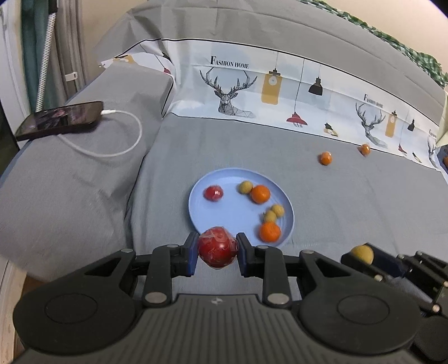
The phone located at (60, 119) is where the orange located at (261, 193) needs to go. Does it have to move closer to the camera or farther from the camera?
closer
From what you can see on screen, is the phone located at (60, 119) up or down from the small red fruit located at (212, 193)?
up
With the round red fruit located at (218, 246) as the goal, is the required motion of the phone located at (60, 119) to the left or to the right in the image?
right
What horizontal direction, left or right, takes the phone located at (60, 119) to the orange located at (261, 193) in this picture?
right
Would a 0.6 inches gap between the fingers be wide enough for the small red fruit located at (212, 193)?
no
